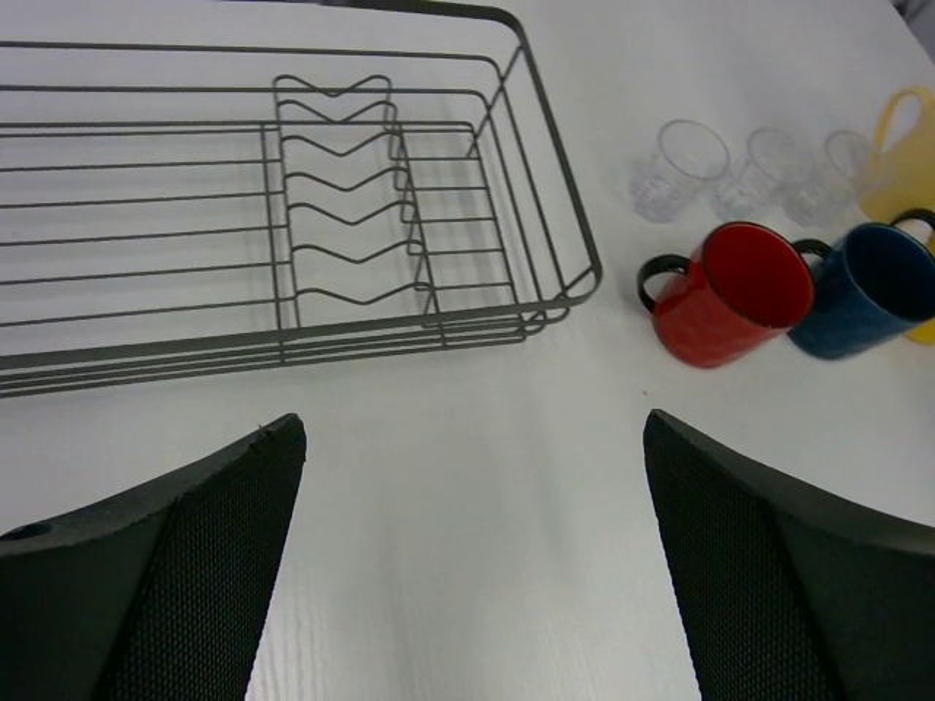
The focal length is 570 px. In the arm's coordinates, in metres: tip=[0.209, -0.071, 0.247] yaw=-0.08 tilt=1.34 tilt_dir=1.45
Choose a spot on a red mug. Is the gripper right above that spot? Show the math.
Red mug: at (741, 291)
Where the gripper would land: (400, 546)
Offset right in the picture ≈ 0.259 m
Offset up in the picture ≈ 0.197 m
Picture right, in the arm's axes = (cos(yaw), sin(yaw)) = (cos(-0.08), sin(-0.08)) = (0.997, -0.080)
Picture up, in the arm's axes = (-sin(yaw), cos(yaw)) = (0.080, 0.997)
Move = offset right × picture right + offset up × picture up = 0.259 × (0.997, -0.080) + 0.197 × (0.080, 0.997) = (0.274, 0.176) m
Target = tip + move = (0.209, -0.071) + (0.274, 0.176) = (0.483, 0.105) m
Distance to move = √(0.274² + 0.176²) = 0.326 m
Lined up (within 0.02 m)? 0.326 ≥ 0.02, so no
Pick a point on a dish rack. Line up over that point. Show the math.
Dish rack: at (219, 208)
Where the gripper would land: (400, 546)
Offset right in the picture ≈ -0.150 m
Offset up in the picture ≈ 0.236 m
Picture right, in the arm's axes = (cos(yaw), sin(yaw)) = (cos(-0.08), sin(-0.08)) = (0.997, -0.080)
Picture up, in the arm's axes = (-sin(yaw), cos(yaw)) = (0.080, 0.997)
Move = offset right × picture right + offset up × picture up = -0.150 × (0.997, -0.080) + 0.236 × (0.080, 0.997) = (-0.131, 0.247) m
Target = tip + move = (0.209, -0.071) + (-0.131, 0.247) = (0.078, 0.176) m
Distance to move = √((-0.131)² + 0.247²) = 0.280 m
Already lined up (within 0.02 m)? 0.280 ≥ 0.02, so no
